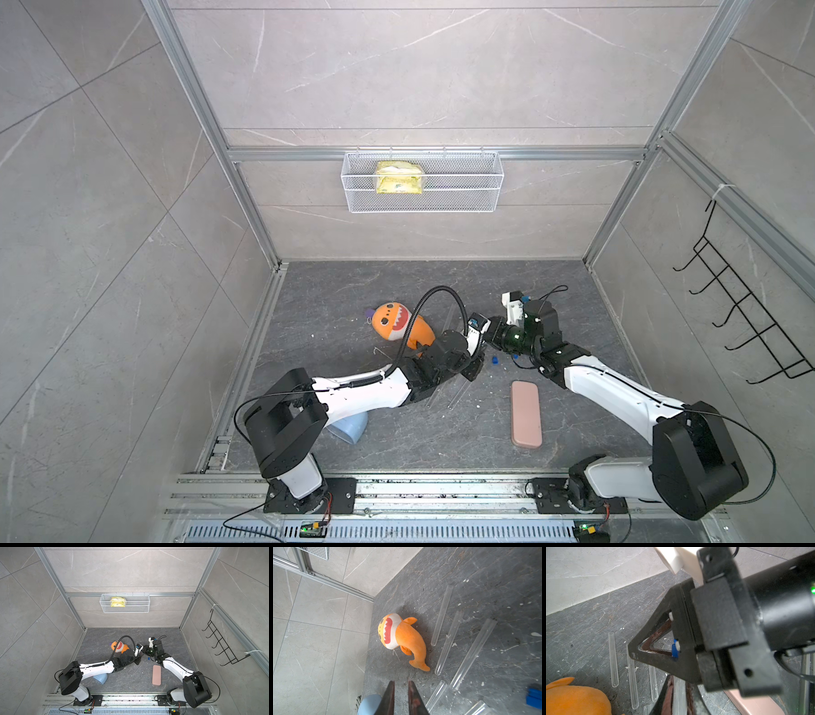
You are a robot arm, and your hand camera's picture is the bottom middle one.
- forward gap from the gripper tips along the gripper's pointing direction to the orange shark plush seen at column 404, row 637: 0.17 m
